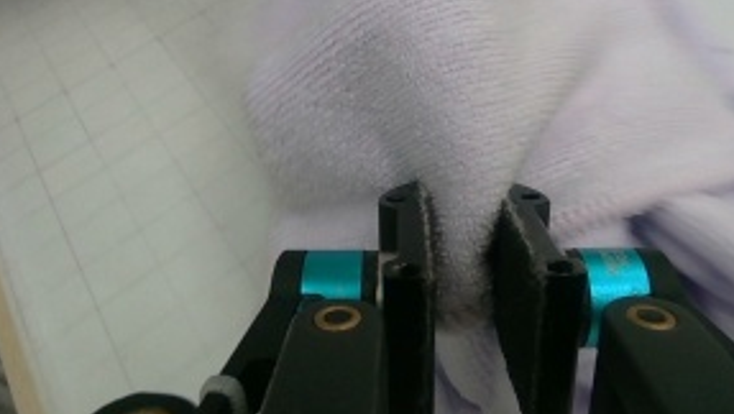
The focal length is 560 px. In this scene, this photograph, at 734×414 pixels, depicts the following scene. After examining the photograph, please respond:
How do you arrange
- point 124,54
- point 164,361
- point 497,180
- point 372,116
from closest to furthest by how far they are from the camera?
point 497,180 → point 372,116 → point 164,361 → point 124,54

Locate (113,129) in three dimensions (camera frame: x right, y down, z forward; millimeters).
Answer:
(-106, -33, 239)

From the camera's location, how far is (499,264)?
0.340 feet

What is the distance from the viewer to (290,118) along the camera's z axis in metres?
0.14

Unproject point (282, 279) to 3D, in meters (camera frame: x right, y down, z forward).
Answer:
(-0.013, 0.011, 0.087)

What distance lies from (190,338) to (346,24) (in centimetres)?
11.0

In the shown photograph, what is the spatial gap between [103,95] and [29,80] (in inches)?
1.82

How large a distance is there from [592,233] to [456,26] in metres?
0.06

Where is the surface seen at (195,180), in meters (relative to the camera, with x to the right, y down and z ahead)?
(-0.064, -0.010, 0.214)

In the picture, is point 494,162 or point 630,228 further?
point 630,228

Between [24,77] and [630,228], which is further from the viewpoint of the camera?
[24,77]

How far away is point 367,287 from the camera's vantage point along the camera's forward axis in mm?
84

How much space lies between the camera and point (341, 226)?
0.489 feet

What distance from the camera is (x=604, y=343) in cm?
6.6

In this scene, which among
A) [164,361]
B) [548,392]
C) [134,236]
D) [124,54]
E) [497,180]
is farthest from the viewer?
[124,54]

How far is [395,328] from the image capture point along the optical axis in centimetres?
7.9

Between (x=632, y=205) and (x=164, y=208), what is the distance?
0.16 m

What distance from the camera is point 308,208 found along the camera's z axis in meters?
0.16

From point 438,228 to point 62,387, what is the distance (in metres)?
0.14

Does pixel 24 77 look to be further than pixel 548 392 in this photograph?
Yes

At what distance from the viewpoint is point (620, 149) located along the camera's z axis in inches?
5.82

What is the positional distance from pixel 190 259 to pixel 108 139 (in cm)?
7.8

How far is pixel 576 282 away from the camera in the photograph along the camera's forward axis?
0.250ft
